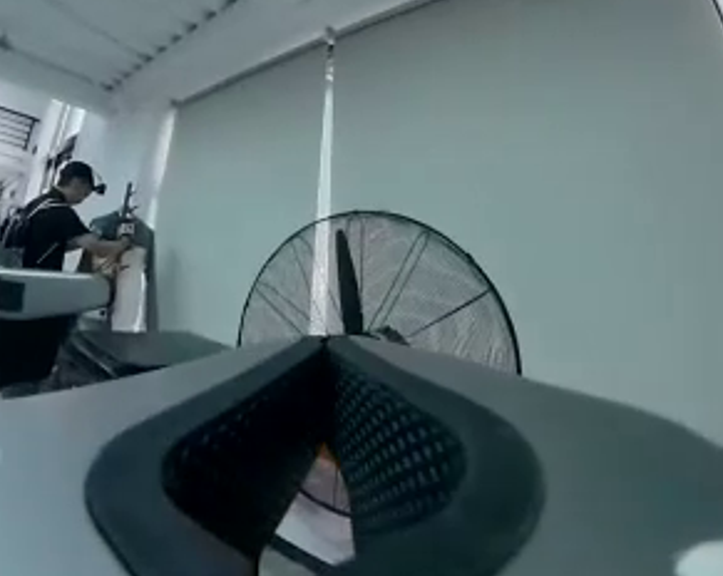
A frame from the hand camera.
### How far off is point (600, 100) from whoever took this picture? Answer in meters. Leave out the unit.
1.08

### How far off is point (480, 68) from whoever took this picture? Answer in meters. Leave out the unit.
1.31

### How far off is point (26, 45) from whoever took this picture? Answer in meters. Leave out the unit.
2.05

### How far off is point (570, 336) from whoever took this picture? Answer in meters. Leave out the unit.
1.20

### How far off is point (140, 43) from whoever took this picture? Answer in meters. Leave out the unit.
2.21

### How far off is point (607, 112) from whoever took this picture? Answer in meters. Leave out the unit.
1.07

### What depth does the camera see point (145, 36) at? Answer in meters. Leave out the unit.
2.12

### Distance between point (607, 112) and point (570, 336) please
Answer in meters. Leave out the unit.
0.75

